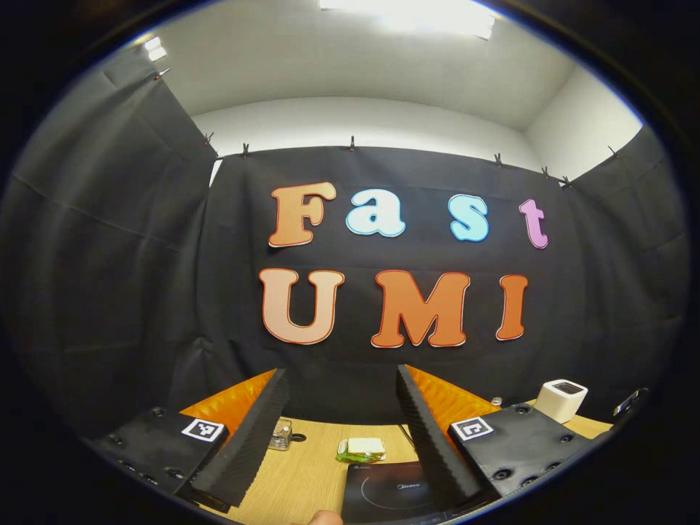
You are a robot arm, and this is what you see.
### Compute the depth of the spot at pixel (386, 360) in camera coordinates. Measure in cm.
approximately 73.0 centimetres

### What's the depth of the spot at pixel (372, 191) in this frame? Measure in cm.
approximately 91.9 centimetres

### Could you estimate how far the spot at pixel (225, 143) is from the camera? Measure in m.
approximately 1.968 metres

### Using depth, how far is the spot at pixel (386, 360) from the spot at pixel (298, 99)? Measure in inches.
approximately 122.8 inches

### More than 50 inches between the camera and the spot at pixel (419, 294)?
no

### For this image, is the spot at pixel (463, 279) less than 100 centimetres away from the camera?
yes

